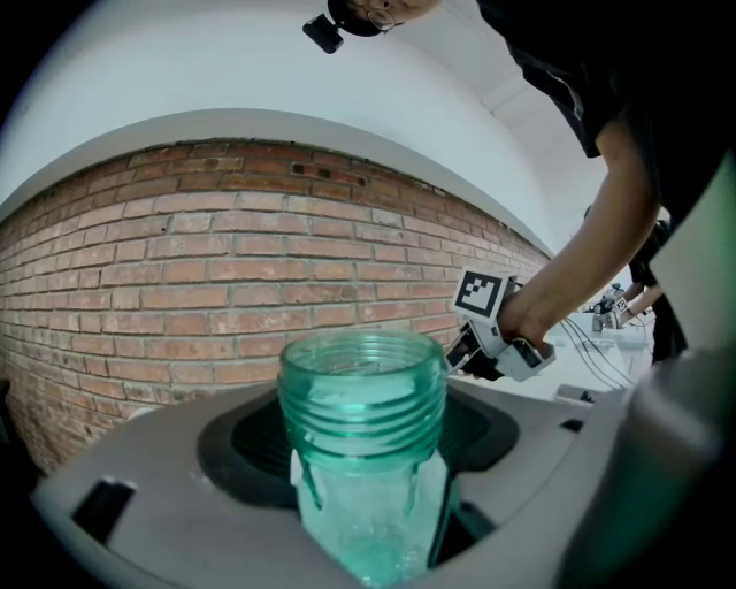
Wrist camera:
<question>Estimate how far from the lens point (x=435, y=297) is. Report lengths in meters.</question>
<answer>approx. 0.593 meters</answer>
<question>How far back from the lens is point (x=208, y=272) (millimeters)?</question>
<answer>approx. 310 millimeters</answer>
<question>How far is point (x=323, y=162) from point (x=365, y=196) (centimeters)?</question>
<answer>approx. 16.1 centimeters</answer>
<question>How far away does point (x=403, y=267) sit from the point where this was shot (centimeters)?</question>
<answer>approx. 53.6 centimeters</answer>
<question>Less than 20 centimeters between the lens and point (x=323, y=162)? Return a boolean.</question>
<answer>false</answer>
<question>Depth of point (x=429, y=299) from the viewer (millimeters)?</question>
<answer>approx. 579 millimeters</answer>
